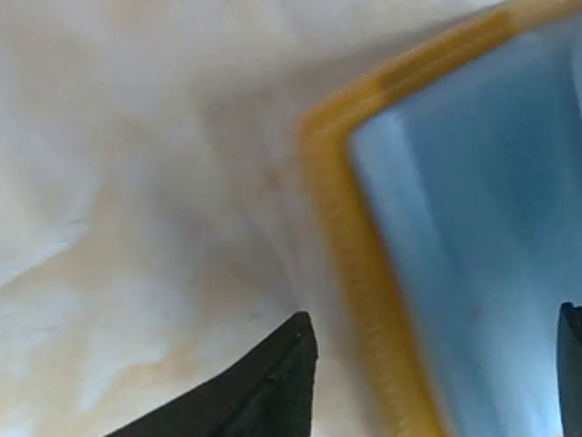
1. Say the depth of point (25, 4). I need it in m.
0.132 metres
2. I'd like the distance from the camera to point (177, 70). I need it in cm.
13.9 centimetres
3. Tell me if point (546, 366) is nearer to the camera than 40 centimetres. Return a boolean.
True
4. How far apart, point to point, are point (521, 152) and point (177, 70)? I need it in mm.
66 millimetres
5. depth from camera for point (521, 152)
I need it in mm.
144 millimetres
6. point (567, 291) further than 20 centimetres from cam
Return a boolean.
False
